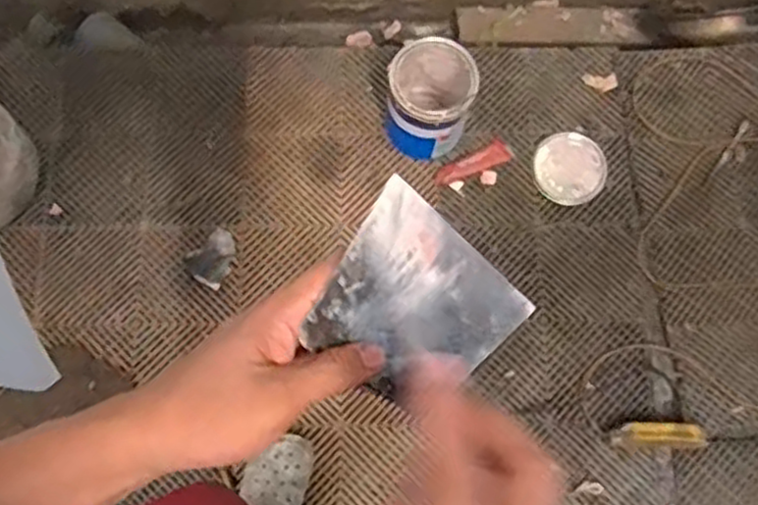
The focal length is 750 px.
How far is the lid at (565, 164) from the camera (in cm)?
158.3
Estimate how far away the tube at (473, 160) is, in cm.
157.0
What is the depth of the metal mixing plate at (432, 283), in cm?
42.5
